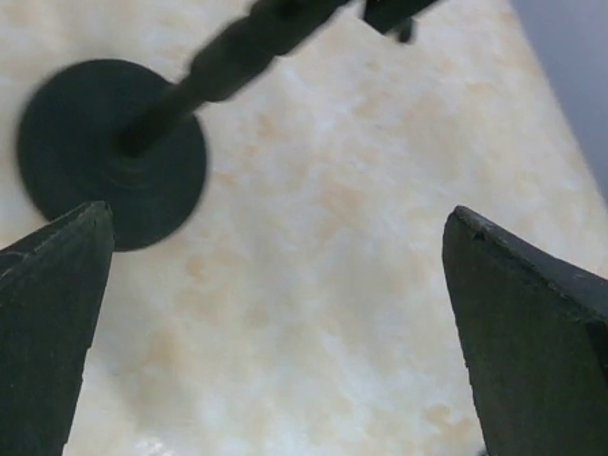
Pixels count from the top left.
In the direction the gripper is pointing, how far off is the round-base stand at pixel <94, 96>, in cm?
14.6 centimetres
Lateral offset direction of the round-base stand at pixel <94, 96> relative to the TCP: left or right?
left
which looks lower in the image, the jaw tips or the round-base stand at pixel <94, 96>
the jaw tips
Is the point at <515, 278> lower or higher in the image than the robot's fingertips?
lower
